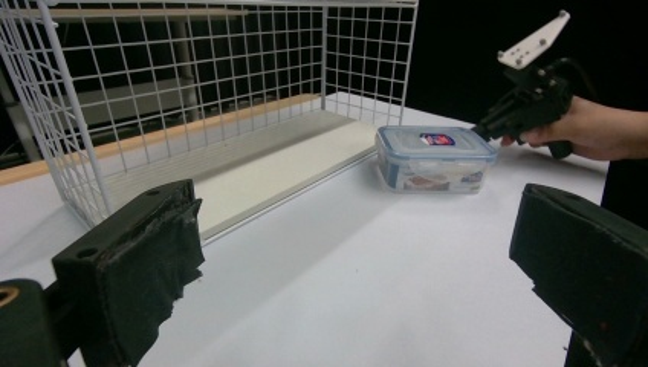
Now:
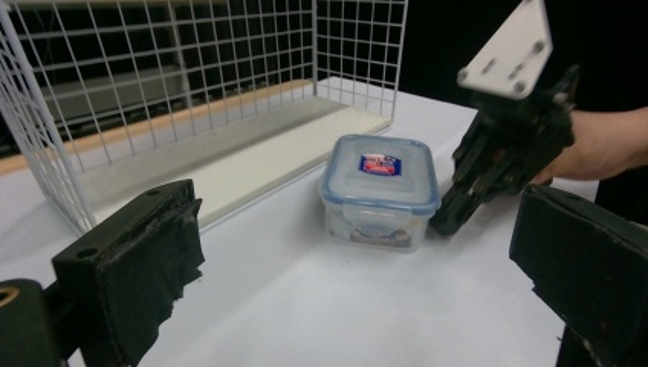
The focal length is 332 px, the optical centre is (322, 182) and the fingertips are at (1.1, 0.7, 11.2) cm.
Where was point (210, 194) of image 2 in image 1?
[223, 203]
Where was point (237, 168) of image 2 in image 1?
[249, 178]
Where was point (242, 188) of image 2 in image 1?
[254, 197]
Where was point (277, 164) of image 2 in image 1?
[288, 174]
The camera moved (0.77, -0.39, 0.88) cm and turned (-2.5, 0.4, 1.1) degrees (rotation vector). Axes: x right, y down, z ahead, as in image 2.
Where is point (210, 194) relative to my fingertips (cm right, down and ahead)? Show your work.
In image 1: (223, 203)
Lens distortion: small
Corrected for the turn = (223, 203) rotated by (2.5, -0.4, -1.1) degrees = (221, 190)
Disparity in x = 221 − 210 = 11 px
Pixels from centre = 221 − 322 = -101 px
Depth = (focal length × move right − pixels from centre × move ahead) / disparity = (332 × 0.77 − (-101) × 0.88) / 11 = (255.64 − (-88.88)) / 11 = 344.52 / 11 = 31.3 cm
Right of the camera = (x − centre x) × depth / focal length = (210 − 322) × 31.3 / 332 = -10.6 cm
Down from the camera = (y − centre y) × depth / focal length = (194 − 182) × 31.3 / 332 = 1.1 cm
Offset = (right, down, depth) − fingertips = (-10.6, 1.1, 31.3) − (1.1, 0.7, 11.2) = (-11.7, 0.4, 20.1) cm
Would the fingertips close on that exact spot? no
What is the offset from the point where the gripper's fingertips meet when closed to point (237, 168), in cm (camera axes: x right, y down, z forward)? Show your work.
In image 1: (249, 178)
Lens distortion: small
Corrected for the turn = (249, 178) rotated by (2.5, -0.4, -1.1) degrees = (246, 165)
Disparity in x = 246 − 237 = 9 px, too small to triangulate
Depth by eye ≈ 35.4 cm
Right of the camera = (x − centre x) × depth / focal length = (237 − 322) × 35.4 / 332 = -9.1 cm
Down from the camera = (y − centre y) × depth / focal length = (168 − 182) × 35.4 / 332 = -1.5 cm
Offset = (right, down, depth) − fingertips = (-9.1, -1.5, 35.4) − (1.1, 0.7, 11.2) = (-10.2, -2.2, 24.2) cm
Would the fingertips close on that exact spot? no
